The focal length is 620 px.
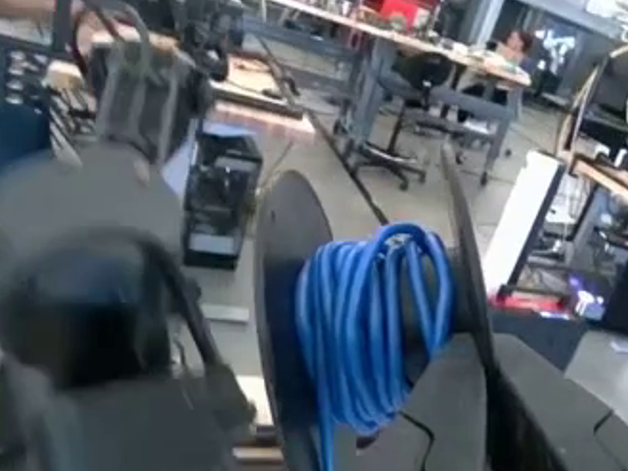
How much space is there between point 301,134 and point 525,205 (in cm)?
105.0

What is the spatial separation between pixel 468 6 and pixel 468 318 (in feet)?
19.056

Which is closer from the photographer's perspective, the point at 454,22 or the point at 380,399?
the point at 380,399

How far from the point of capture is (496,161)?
214.43 inches

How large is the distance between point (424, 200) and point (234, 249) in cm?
215.9

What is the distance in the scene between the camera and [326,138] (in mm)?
5673

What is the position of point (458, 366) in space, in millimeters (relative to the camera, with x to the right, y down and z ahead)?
(21, 19, 85)

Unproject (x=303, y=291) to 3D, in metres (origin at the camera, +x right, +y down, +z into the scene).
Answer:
(-0.002, 0.011, 0.123)

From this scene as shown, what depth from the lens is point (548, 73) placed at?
514.2cm

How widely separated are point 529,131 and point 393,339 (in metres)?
5.561

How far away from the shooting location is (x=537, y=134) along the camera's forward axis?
5231 millimetres

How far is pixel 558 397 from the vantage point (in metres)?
0.073

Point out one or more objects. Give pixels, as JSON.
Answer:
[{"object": "cords", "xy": [366, 326]}]

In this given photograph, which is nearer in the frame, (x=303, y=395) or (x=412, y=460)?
(x=412, y=460)

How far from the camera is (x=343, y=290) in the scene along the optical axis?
11.9 centimetres

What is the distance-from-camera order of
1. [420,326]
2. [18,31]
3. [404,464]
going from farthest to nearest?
[18,31]
[420,326]
[404,464]

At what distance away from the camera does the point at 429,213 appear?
456.6cm

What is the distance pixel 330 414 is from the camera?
121 mm
